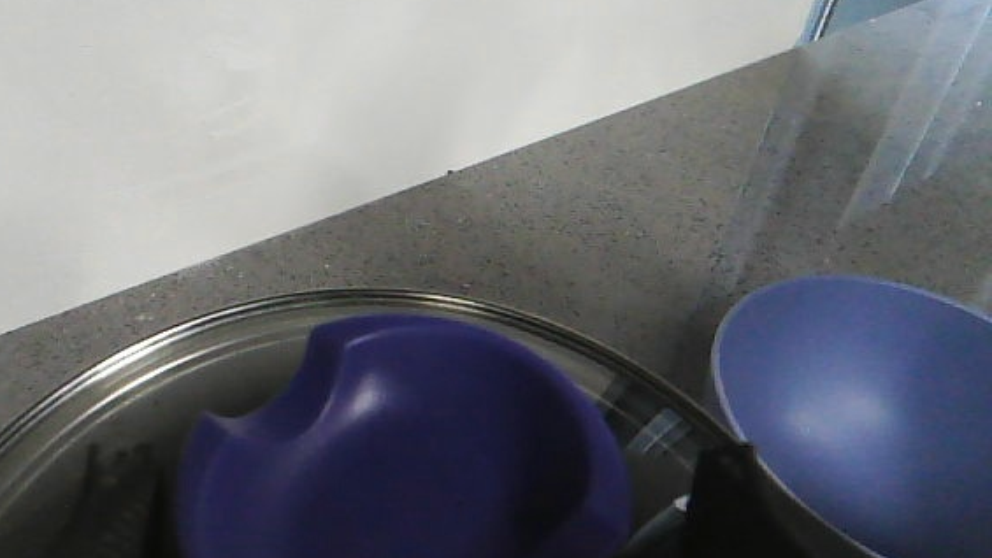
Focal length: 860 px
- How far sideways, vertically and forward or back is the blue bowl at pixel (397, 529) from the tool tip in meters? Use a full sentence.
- In gripper coordinates, the offset from the fingertips to the blue bowl at pixel (397, 529) is 0.004 metres to the left, 0.004 metres down and 0.001 metres forward.
